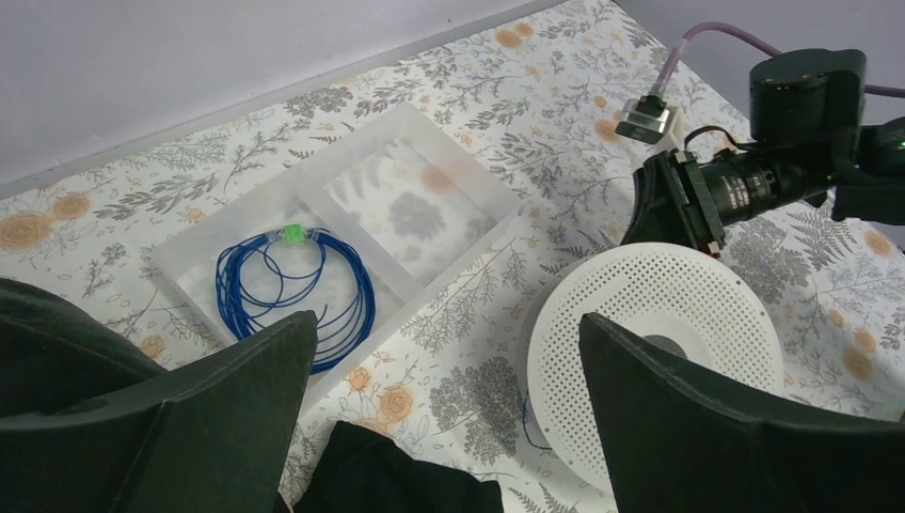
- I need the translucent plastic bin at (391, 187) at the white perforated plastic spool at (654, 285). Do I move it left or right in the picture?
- Right
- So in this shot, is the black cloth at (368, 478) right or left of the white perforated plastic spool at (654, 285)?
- Left
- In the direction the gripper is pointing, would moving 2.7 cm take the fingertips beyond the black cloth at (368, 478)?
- Yes
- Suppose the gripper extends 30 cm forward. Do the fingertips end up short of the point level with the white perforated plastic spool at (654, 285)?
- No
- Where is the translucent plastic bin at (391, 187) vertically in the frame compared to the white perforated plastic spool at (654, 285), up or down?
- Up
